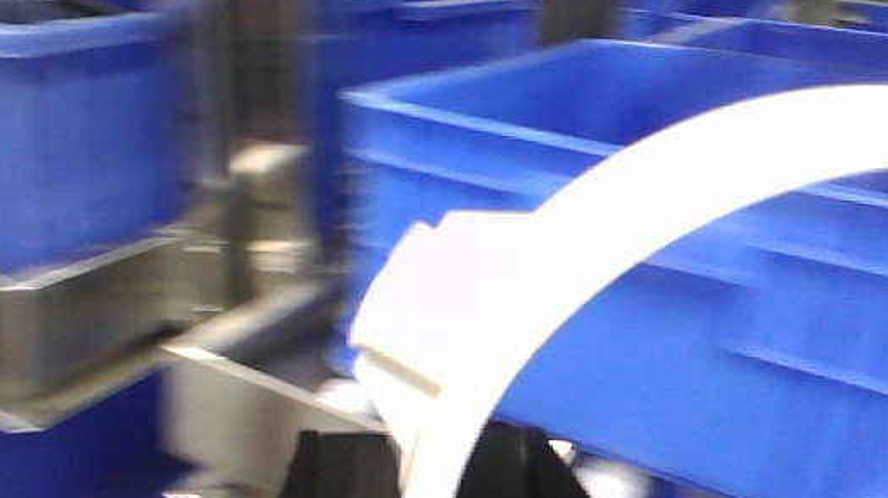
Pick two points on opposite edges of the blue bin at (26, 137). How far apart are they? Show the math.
Physical span ≈ 14.6 cm
Edge pixels: (26, 24), (26, 267)
Span in the image = 267 - 24 = 243 px
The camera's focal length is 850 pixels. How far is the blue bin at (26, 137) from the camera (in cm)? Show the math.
Depth = focal length · physical span / span in the image = 850 · 14.6 / 243 = 51.1 cm
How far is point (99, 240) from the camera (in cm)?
56.1
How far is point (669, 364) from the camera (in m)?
0.42
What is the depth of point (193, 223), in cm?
60.7
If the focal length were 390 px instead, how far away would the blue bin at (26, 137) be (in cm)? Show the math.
Depth = focal length · physical span / span in the image = 390 · 14.6 / 243 = 23.4 cm
